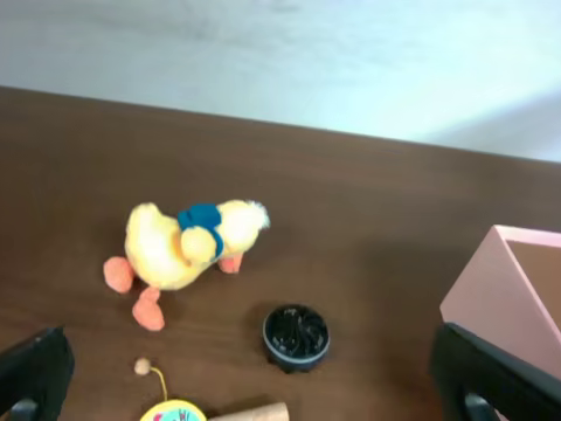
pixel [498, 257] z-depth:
291 mm
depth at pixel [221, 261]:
348 mm
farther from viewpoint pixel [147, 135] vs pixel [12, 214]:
pixel [147, 135]
